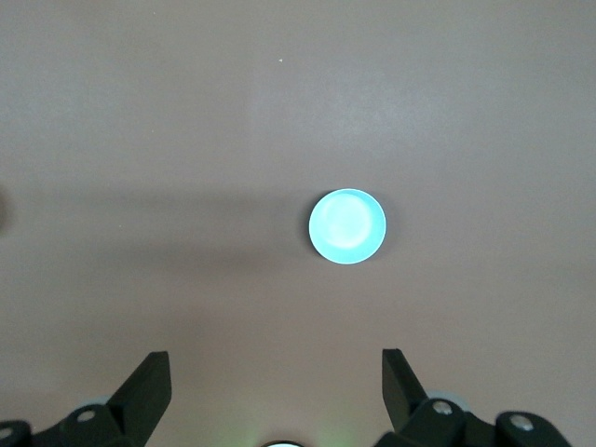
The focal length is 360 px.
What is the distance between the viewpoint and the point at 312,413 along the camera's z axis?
0.67 metres

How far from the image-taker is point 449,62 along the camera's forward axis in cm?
54.3

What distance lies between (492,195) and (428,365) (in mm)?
319

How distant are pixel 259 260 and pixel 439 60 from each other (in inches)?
16.66

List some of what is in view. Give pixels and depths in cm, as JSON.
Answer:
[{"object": "blue bowl", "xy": [346, 226], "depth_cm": 59.1}]

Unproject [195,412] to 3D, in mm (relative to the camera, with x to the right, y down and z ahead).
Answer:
(-198, 352, 672)

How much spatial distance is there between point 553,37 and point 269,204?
1.633 ft

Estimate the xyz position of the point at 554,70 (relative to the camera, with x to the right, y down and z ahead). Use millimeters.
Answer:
(387, -235, 543)

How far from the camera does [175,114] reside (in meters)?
0.56

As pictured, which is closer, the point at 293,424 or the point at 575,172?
the point at 575,172

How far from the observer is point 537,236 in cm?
59.5

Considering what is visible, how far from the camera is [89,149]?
57.7 centimetres

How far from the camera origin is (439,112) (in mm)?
558

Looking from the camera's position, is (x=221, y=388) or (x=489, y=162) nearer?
(x=489, y=162)

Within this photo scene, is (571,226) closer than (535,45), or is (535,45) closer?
(535,45)

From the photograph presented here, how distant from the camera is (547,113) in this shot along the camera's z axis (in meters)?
0.56

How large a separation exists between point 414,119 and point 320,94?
15.2 cm

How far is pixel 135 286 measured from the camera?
62.4 centimetres
